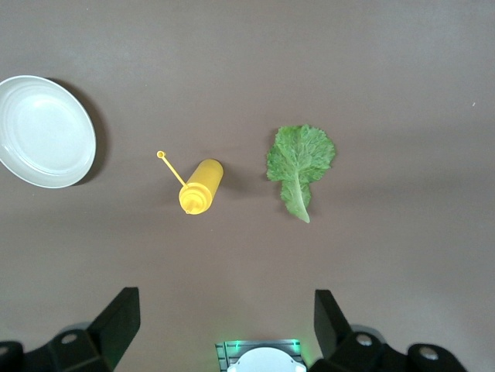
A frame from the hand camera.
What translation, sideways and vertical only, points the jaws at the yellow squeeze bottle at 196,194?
6 centimetres to the left, then 2 centimetres up
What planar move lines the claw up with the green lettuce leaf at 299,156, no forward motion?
10 centimetres to the right, then 7 centimetres up
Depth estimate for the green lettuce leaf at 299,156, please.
52 centimetres
